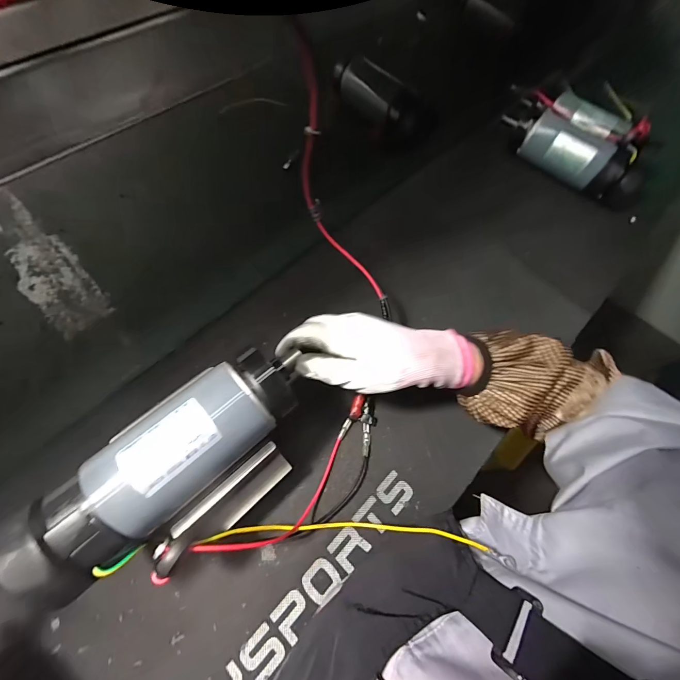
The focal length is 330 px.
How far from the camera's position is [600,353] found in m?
0.328

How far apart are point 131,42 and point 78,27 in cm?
2.4

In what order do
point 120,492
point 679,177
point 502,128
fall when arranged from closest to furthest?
point 120,492 → point 502,128 → point 679,177

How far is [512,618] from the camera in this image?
0.620 feet

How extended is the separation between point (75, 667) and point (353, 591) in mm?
245

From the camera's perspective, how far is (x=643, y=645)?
0.495ft

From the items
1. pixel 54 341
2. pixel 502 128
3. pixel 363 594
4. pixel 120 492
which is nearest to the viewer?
pixel 120 492

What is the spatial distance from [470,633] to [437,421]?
233mm

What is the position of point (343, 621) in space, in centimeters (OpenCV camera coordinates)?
(0.2, 20.9, 24.1)

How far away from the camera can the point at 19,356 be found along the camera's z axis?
0.383 meters

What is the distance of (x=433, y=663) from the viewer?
189 millimetres

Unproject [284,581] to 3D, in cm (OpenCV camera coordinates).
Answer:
(-5.3, 23.0, 31.0)

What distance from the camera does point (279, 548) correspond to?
0.318 metres

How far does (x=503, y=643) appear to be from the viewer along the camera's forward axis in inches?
7.28

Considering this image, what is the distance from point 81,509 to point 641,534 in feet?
1.067

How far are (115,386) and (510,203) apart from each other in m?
0.630

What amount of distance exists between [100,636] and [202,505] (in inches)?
6.29

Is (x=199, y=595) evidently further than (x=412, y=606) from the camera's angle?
Yes

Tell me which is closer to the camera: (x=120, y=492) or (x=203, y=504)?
(x=120, y=492)

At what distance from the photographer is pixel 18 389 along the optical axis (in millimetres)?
365

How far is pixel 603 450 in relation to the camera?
0.864 feet

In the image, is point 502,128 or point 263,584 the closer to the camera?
point 263,584

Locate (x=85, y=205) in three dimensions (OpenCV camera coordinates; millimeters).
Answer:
(-375, -198, 480)
